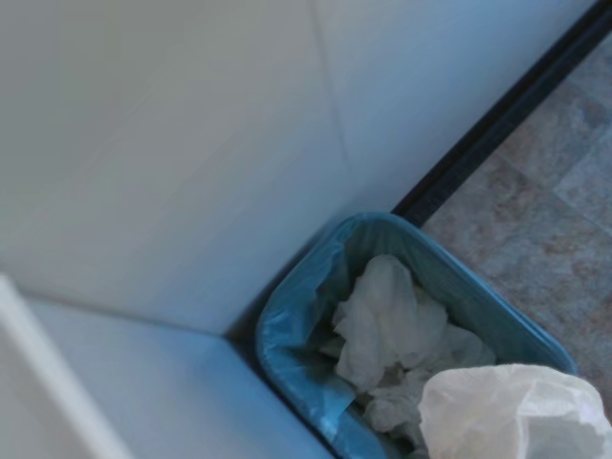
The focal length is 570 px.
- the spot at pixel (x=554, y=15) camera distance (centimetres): 92.9
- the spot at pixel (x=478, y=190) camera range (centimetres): 110.1
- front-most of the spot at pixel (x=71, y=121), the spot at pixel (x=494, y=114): spot at pixel (x=71, y=121)
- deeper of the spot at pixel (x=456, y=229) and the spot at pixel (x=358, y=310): spot at pixel (x=456, y=229)
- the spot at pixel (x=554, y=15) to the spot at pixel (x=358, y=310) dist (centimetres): 56.8
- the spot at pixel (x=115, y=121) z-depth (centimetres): 33.8
